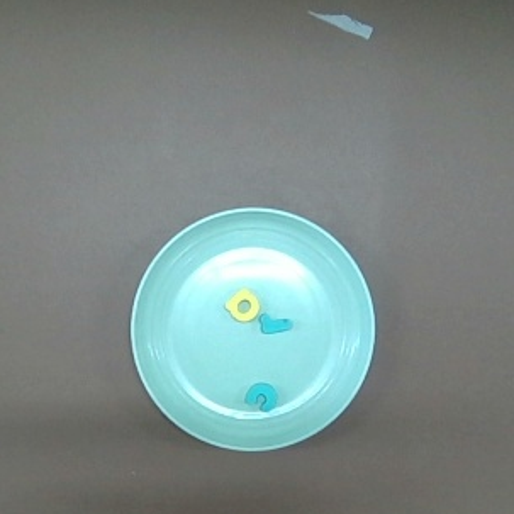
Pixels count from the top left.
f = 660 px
What's the actual width across the green plate, in cm? Reply in plain English.

Probably around 19.7 centimetres.

How far into the scene is the green plate, counting from the camera, in cm? Reply in plain English.

Its depth is about 54.7 centimetres.

